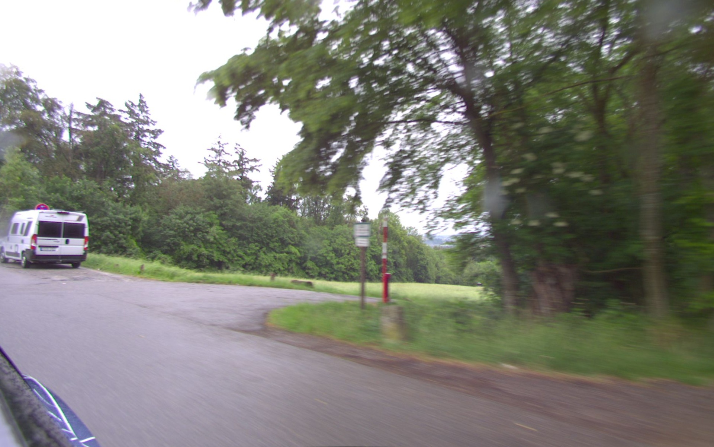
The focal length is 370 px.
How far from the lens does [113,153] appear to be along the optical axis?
59345mm

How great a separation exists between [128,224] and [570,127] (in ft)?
180

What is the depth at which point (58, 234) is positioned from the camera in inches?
624

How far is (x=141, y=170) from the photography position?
59.2 metres

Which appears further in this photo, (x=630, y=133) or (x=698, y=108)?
(x=630, y=133)

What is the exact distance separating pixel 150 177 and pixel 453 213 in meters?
67.2

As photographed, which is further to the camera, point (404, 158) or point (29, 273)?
point (29, 273)

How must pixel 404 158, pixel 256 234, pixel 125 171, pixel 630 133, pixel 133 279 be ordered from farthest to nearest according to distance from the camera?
pixel 256 234 > pixel 125 171 > pixel 133 279 > pixel 630 133 > pixel 404 158

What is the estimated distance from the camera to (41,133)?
1901 inches

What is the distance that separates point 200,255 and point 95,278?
46.3m

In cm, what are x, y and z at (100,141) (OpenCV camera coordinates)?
(-3927, -1225, 5815)

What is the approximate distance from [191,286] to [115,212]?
4539 centimetres

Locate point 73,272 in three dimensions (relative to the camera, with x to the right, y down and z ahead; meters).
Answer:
(-11.76, 2.08, 15.71)

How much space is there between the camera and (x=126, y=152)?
196 feet

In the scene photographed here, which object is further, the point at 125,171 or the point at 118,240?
the point at 125,171

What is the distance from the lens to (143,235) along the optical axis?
55.8 metres

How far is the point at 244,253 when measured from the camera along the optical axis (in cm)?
6626

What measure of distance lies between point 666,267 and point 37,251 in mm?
20407

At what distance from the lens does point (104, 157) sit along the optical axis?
58005 millimetres

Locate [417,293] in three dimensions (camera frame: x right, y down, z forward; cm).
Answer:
(420, 440, 2351)

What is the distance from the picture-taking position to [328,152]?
8.00m

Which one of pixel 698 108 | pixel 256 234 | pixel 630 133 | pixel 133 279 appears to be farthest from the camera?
pixel 256 234

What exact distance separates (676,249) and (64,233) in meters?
20.3
